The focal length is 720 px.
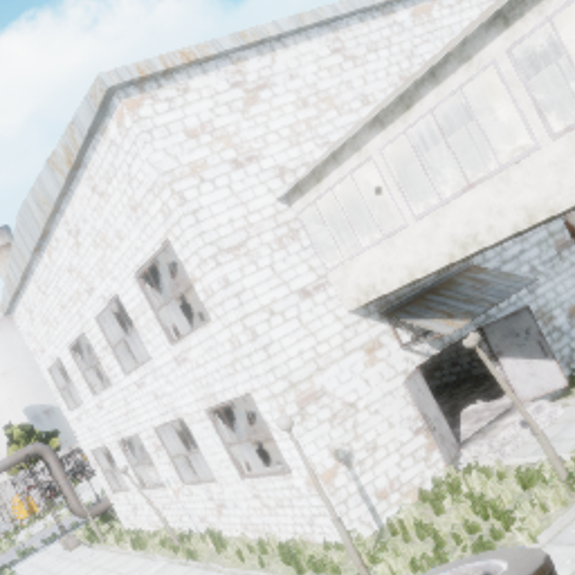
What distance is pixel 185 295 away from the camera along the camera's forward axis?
35.1 metres

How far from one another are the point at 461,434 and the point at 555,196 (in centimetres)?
827

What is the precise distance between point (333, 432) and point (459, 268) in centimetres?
572

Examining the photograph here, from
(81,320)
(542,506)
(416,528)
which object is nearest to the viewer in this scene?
(542,506)

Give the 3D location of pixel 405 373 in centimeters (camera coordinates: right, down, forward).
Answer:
(267, 211, 1706)

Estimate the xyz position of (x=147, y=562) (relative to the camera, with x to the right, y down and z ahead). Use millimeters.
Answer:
(-4686, 9179, 22611)

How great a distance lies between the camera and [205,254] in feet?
50.8

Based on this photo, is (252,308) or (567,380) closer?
(252,308)

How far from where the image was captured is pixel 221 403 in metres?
17.7

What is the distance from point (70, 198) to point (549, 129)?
1314 cm

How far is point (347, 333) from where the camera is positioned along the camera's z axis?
54.5 feet

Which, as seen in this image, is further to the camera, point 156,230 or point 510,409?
point 510,409

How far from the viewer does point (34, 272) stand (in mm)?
25641

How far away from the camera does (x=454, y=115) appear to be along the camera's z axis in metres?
17.1

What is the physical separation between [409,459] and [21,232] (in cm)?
1514

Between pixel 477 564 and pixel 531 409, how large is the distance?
503 inches

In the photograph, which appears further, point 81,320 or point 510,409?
point 81,320

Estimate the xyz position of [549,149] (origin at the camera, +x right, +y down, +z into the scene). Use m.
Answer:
(3.83, -1.97, 11.57)

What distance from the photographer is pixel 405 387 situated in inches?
638

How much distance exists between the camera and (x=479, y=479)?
15.1 metres

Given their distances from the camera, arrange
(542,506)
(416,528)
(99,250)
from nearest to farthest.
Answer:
(542,506), (416,528), (99,250)

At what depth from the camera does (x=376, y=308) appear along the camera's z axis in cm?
1719

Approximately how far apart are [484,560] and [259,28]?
14687mm
